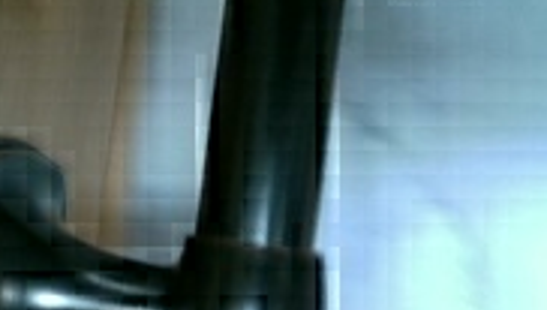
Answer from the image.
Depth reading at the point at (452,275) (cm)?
21.8 centimeters
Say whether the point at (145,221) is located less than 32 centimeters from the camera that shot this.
yes
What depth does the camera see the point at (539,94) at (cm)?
21.6 centimeters
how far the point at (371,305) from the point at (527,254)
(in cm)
3.8 centimeters
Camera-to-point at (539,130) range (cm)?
21.6 centimeters
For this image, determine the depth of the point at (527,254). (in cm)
21.6 centimeters
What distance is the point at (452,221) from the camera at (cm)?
21.9 centimeters
